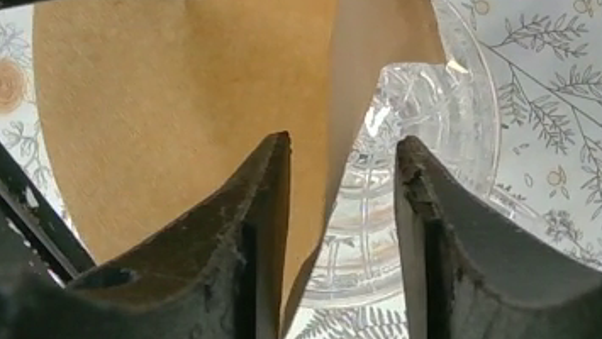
TCP lateral offset to the filter at (199,55) ... left 4 centimetres
TCP lateral offset to the dripper at (441,119) ... right 6 centimetres
remaining stroke from fingertips to the filter at (199,55) ... 3 centimetres
